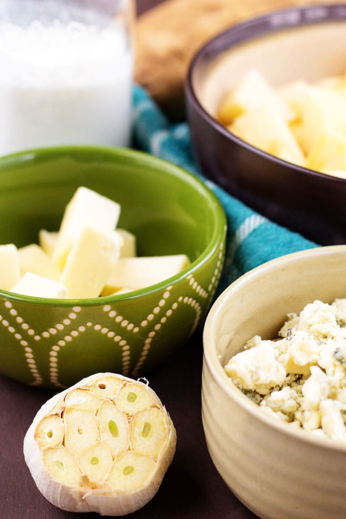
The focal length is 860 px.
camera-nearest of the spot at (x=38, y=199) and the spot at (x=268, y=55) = The spot at (x=38, y=199).
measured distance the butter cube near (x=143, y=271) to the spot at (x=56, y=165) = 71 mm.
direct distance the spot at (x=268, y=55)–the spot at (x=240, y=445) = 254 mm.
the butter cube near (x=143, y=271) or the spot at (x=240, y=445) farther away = The butter cube near (x=143, y=271).
